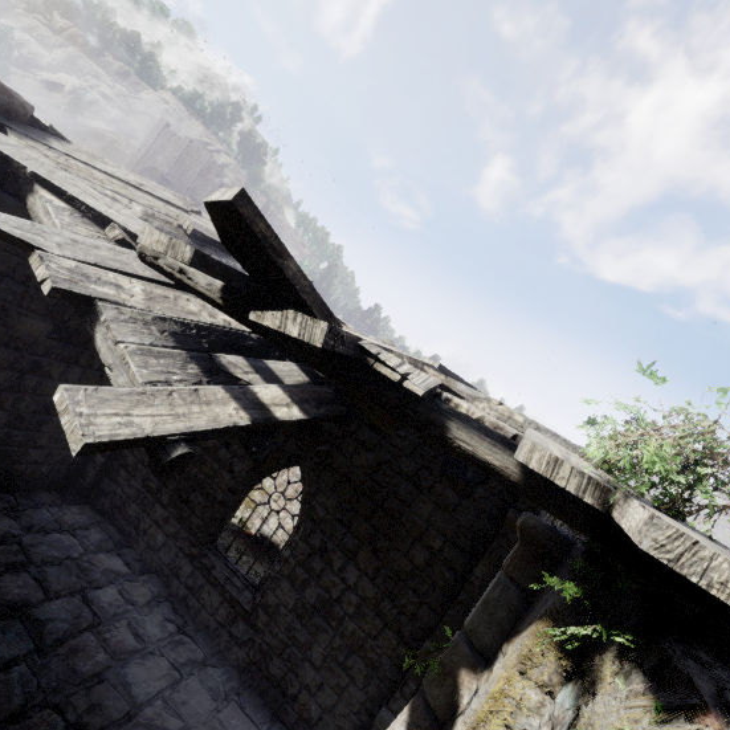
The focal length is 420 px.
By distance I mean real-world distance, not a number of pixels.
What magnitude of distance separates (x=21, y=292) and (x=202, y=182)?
238 ft

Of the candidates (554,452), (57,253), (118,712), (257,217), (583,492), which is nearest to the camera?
(583,492)

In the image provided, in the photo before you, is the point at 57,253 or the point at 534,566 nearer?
the point at 534,566

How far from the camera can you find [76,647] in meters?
7.43

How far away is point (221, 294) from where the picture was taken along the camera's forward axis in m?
3.97

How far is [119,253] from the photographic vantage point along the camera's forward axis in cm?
518

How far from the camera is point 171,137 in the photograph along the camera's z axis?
70035mm

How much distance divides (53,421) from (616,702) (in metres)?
10.8

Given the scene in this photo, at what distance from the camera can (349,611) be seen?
345 inches

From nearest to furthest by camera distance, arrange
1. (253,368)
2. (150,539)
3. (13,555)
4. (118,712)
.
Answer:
(253,368) < (118,712) < (13,555) < (150,539)

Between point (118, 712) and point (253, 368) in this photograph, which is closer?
point (253, 368)

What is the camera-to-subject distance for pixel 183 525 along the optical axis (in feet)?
33.6

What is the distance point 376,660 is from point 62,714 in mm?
5111

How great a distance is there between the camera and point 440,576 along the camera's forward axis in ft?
27.5

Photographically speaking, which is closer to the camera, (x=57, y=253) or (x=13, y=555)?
(x=57, y=253)

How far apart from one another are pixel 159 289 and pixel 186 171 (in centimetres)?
7715

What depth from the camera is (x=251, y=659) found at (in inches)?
361

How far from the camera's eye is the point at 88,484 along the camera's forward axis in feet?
35.3

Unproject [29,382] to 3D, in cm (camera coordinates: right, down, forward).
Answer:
(-666, 33, 849)

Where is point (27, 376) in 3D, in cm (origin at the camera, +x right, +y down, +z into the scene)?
(-664, 22, 840)

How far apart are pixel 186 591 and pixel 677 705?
10.1m

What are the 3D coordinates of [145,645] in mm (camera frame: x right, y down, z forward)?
(-4165, 5311, 8278)

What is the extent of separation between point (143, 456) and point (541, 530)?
10045mm
